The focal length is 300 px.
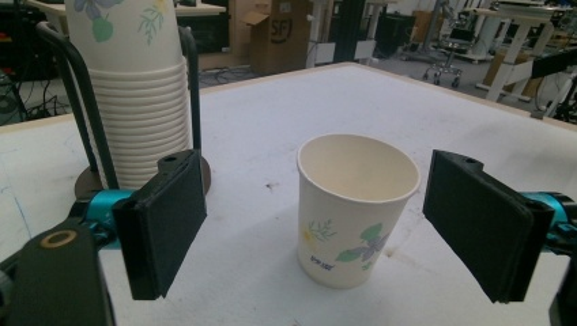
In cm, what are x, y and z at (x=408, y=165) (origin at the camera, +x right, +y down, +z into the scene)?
(7.1, 0.1, 17.5)

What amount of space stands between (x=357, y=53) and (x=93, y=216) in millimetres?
2827

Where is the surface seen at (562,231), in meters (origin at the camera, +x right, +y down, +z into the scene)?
(0.066, 0.017, 0.071)

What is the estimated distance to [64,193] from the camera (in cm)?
24.6

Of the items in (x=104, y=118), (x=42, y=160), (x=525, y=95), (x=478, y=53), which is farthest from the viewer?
(x=478, y=53)

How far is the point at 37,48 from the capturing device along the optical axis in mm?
2116

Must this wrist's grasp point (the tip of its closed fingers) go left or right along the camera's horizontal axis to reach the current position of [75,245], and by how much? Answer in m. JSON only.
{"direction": "left", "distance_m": 0.052}

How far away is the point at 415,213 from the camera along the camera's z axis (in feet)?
0.865

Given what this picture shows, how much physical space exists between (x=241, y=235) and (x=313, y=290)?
0.221ft

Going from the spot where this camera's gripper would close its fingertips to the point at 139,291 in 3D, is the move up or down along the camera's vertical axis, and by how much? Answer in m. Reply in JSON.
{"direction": "down", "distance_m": 0.023}

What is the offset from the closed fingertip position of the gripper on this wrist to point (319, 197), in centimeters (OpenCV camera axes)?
(0.7, 1.1, 4.3)

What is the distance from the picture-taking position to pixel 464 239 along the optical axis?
8.4cm

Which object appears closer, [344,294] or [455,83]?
[344,294]

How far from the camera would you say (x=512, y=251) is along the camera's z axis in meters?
0.067

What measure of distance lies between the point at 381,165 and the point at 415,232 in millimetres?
88

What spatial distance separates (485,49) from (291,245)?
5.071 m

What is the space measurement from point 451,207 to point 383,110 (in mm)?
410

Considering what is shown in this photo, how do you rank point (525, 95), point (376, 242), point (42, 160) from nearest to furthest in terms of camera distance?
point (376, 242) < point (42, 160) < point (525, 95)

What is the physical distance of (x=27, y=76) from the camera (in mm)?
2170

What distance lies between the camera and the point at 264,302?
0.180 meters

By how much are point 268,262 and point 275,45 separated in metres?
2.657

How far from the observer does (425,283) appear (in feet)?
0.661

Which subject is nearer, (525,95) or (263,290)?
(263,290)

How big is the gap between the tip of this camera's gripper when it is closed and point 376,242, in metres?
0.080

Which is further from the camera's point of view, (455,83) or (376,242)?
(455,83)

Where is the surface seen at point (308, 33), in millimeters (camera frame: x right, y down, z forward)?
(182, -1211, 2746)

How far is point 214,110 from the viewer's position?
416 mm
